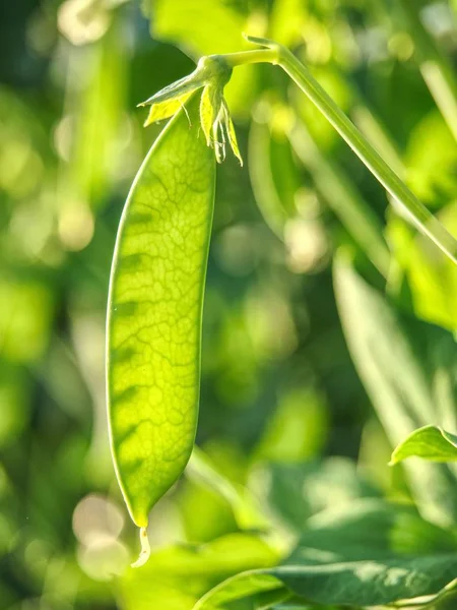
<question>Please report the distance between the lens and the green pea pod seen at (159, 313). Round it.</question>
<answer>25 cm.</answer>
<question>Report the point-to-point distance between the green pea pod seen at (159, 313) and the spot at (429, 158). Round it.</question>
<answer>12 cm.</answer>
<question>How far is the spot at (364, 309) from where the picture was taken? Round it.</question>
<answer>34 cm.</answer>
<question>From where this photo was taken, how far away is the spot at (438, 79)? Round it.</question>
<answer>33 cm.</answer>
